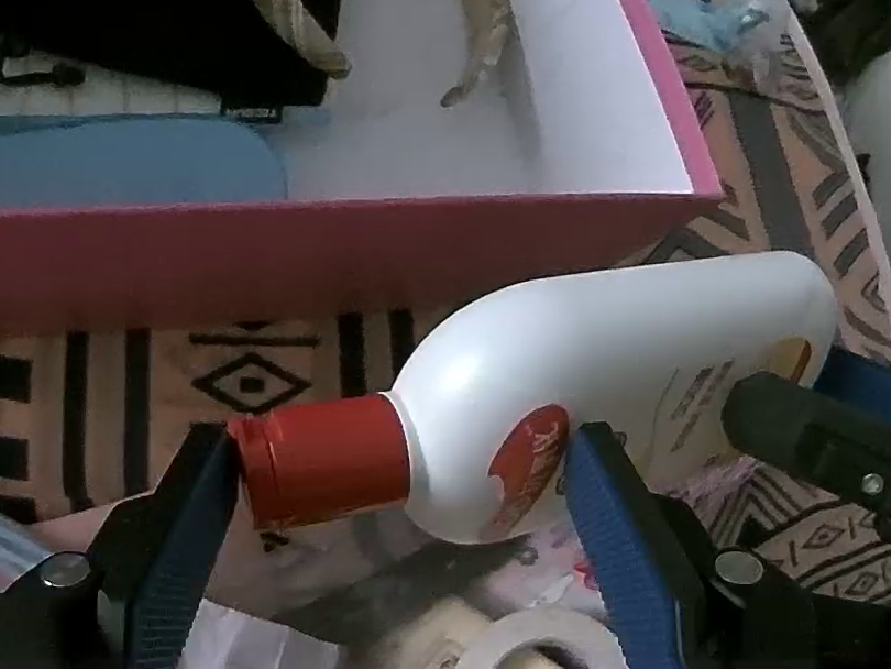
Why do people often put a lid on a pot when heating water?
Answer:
A lid traps heat, so the water boils sooner.
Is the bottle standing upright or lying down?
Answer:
The bottle is lying on its side.
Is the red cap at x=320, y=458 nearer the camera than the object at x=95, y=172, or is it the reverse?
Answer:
The red cap.
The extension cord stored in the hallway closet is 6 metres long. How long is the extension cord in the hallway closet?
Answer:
6 metres.
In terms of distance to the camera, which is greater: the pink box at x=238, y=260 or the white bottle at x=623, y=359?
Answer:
The pink box.
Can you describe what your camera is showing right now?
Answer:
A white bottle with a red cap lies between my gripper's jaws, in front of a pink box with a white interior. Underneath is a patterned cloth in black and tan, with a white ring-shaped item and some clear plastic close by. The box holds a few things, including something blue and something black.
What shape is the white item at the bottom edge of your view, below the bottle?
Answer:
It is round like a ring, with a hole in the middle.
